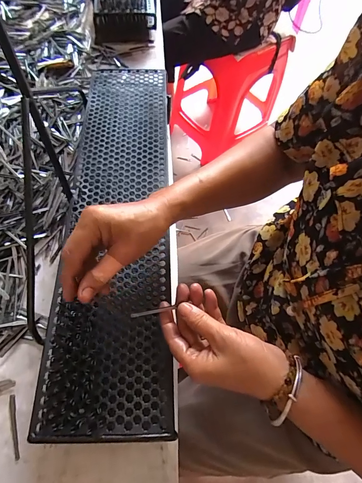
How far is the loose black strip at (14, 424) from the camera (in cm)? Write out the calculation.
Endpoints: (11, 394), (16, 461)
True size ≈ 8.0 cm
Size in pixels = sqrt((16 - 11)^2 + (461 - 394)^2) = 67 px
Focal length ≈ 280 px
Depth = focal length * true size / size in pixels = 280 * 8.0 / 67 = 33.4 cm
